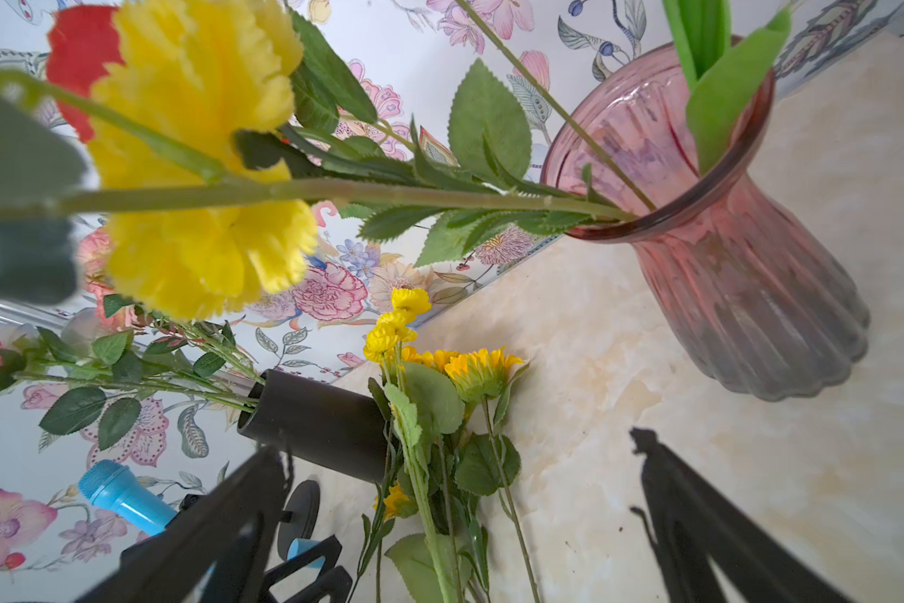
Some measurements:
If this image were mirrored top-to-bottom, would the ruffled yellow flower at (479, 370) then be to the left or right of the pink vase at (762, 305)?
left
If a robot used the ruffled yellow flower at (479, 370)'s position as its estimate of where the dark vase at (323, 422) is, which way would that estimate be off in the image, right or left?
right
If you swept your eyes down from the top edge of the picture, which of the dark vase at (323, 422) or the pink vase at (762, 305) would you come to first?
the pink vase
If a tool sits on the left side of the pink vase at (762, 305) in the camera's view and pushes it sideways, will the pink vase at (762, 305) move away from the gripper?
yes
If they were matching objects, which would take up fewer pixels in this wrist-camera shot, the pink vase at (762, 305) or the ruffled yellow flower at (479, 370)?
the ruffled yellow flower
